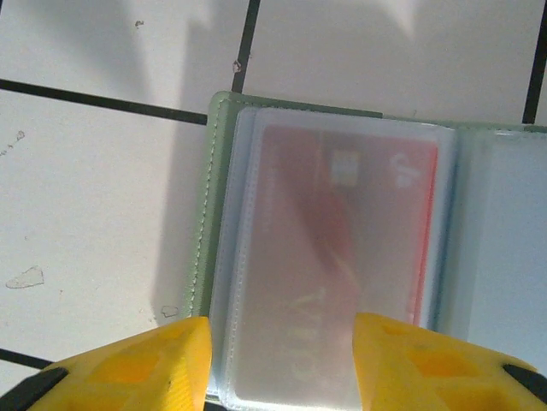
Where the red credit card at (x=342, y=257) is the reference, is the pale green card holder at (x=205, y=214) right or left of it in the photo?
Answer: left
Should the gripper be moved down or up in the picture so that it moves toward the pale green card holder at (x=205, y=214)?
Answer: up
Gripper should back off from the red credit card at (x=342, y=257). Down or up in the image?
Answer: down
